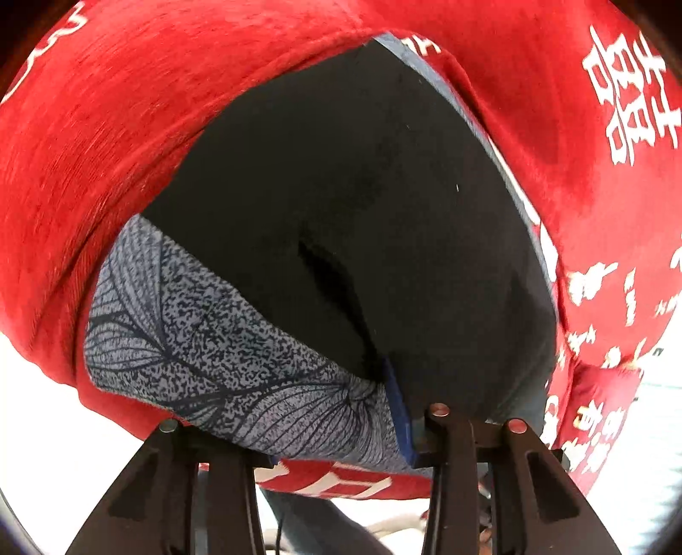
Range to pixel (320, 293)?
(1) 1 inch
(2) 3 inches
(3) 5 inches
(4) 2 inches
(3) 5 inches
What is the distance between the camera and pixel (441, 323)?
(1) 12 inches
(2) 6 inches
(2) 6 inches
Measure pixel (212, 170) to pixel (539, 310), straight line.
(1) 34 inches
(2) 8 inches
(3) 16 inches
(3) 16 inches
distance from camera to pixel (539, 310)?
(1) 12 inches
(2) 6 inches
(1) 12 inches
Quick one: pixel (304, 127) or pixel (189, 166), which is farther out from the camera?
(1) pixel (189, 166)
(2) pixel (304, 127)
(2) pixel (304, 127)
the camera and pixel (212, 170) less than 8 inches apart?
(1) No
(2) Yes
(2) Yes
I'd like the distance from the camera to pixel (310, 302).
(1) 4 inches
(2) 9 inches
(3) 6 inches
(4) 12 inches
(1) 4 inches
